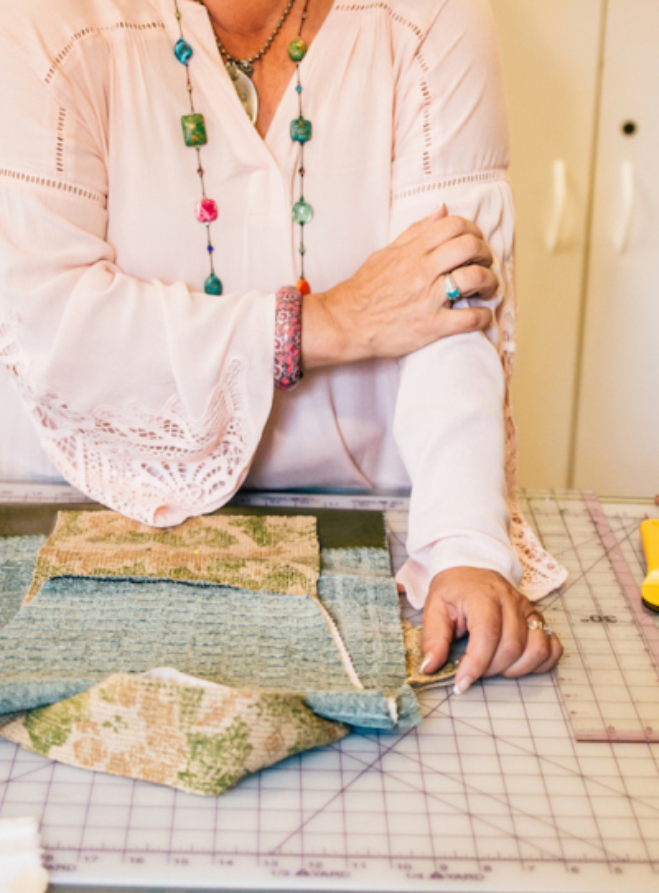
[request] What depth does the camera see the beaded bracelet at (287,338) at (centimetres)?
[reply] 96.8 centimetres
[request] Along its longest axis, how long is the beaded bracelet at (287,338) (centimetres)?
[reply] 7.3 centimetres
